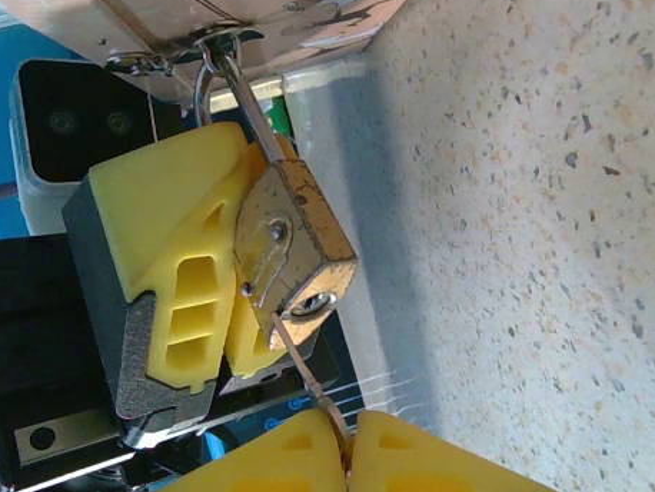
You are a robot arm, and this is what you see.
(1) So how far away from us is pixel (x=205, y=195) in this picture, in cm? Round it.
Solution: 11
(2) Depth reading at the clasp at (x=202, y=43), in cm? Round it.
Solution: 13
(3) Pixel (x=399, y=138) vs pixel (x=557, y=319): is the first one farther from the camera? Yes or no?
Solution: Yes
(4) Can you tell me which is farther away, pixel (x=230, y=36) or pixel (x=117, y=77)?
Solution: pixel (x=117, y=77)
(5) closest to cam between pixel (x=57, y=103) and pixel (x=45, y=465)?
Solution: pixel (x=45, y=465)
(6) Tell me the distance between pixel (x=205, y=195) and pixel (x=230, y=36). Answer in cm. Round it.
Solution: 4
